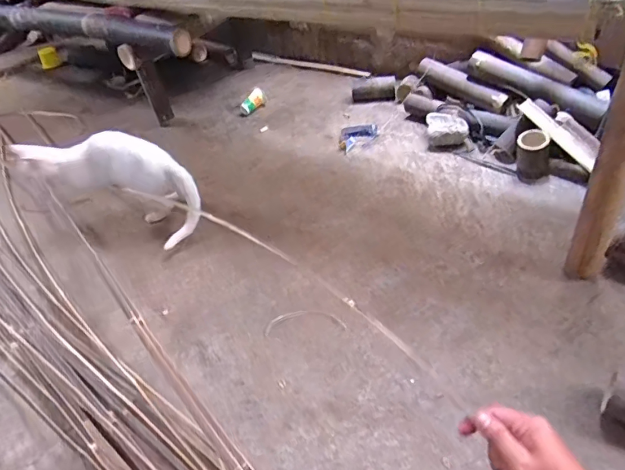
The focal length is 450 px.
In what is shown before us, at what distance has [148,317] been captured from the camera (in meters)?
1.009

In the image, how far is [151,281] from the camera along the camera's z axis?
3.580 feet

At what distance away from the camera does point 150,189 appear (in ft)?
3.681

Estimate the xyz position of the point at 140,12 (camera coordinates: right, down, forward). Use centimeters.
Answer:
(-57.1, -73.8, 151.3)

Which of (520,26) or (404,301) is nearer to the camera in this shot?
(404,301)

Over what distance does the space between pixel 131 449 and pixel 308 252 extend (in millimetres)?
546

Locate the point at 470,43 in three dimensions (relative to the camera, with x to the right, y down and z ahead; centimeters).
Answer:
(47.7, -57.6, 137.1)

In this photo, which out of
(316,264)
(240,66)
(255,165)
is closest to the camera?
(316,264)

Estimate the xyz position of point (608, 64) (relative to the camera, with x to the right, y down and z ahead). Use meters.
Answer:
(0.722, -0.415, 1.107)

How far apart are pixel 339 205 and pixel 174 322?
0.510m

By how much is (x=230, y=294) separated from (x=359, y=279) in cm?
29.6

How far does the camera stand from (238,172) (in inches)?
57.15

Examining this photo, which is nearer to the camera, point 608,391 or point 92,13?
point 608,391

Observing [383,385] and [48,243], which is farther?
[48,243]

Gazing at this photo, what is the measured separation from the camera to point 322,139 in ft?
4.840

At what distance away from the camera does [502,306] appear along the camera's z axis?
87.8cm

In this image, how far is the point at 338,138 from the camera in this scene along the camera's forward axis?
4.779 ft

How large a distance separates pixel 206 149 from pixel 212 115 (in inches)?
11.44

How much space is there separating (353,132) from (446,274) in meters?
0.656

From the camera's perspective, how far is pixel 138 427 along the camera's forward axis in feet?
2.525

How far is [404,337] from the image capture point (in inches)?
33.91

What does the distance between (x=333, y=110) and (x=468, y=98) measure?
462mm

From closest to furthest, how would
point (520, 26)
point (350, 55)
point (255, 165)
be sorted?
point (520, 26) → point (255, 165) → point (350, 55)
